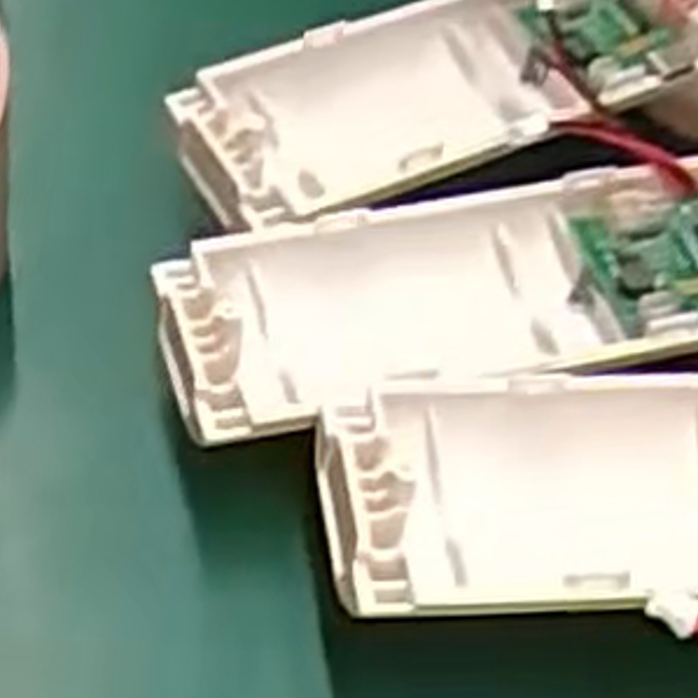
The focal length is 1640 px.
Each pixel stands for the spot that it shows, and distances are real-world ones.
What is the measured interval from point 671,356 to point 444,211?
0.166ft

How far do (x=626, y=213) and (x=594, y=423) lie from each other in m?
0.050

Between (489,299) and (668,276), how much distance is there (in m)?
0.033

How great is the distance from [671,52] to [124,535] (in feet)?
0.510

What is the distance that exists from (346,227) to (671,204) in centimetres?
6.4

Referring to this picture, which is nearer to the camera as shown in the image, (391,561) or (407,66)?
(391,561)

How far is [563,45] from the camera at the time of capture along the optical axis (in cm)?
34.9

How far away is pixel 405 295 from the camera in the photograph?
31.5 cm

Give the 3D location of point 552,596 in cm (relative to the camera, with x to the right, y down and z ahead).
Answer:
(3.1, 3.8, 26.0)

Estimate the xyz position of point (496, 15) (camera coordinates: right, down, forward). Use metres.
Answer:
(0.032, -0.073, 0.356)

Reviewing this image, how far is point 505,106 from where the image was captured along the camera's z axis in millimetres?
362

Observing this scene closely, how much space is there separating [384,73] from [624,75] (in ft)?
0.164

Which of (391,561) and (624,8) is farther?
(624,8)

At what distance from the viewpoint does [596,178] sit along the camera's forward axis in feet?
1.057

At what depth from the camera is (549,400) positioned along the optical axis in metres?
0.287

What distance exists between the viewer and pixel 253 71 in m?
0.333

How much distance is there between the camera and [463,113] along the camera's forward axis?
36.1 centimetres

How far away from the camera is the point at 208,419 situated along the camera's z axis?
283mm

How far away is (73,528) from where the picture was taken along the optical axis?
0.309m

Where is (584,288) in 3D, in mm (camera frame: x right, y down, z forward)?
(44, -12, 313)
